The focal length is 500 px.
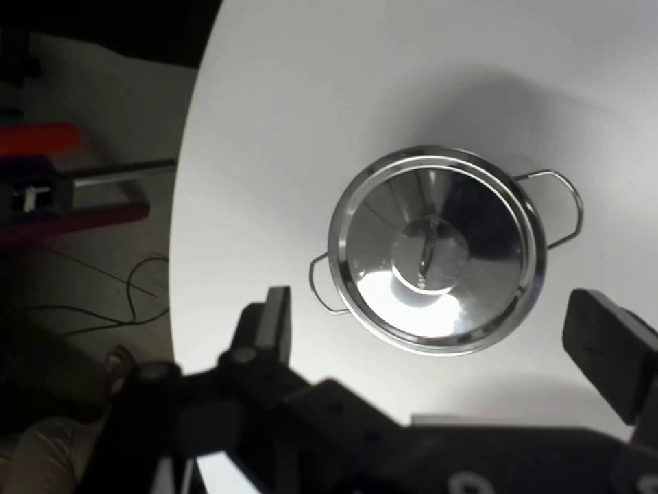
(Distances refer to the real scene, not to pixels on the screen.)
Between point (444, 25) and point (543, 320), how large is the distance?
17.5 centimetres

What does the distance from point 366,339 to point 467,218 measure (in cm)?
14.0

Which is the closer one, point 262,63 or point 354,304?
point 354,304

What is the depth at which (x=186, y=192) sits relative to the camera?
356 mm

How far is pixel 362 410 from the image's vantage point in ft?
0.298

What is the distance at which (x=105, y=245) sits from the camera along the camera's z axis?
1.384 m

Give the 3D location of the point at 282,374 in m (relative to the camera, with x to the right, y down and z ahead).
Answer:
(-0.010, 0.028, 0.110)

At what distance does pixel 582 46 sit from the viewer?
0.254m

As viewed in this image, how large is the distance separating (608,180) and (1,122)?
1.622m

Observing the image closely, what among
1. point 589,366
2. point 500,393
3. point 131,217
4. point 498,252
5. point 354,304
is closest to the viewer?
point 589,366

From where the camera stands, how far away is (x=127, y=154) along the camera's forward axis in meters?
1.340

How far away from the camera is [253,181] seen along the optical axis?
1.103 feet

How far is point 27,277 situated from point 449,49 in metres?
1.591

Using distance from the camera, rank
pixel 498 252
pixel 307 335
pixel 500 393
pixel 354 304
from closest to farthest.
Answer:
pixel 498 252 < pixel 354 304 < pixel 500 393 < pixel 307 335

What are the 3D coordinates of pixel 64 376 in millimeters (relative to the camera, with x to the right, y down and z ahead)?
(-821, 401, 1561)

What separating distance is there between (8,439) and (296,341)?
3.830 ft

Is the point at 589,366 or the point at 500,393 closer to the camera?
the point at 589,366

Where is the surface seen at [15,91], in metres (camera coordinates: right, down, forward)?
(-0.868, -0.430, 1.399)

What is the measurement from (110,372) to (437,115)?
1.397 metres

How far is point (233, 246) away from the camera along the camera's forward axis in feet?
1.157

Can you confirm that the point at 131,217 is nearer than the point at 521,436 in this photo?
No

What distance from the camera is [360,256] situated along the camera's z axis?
0.780 ft

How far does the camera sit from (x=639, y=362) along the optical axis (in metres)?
0.125
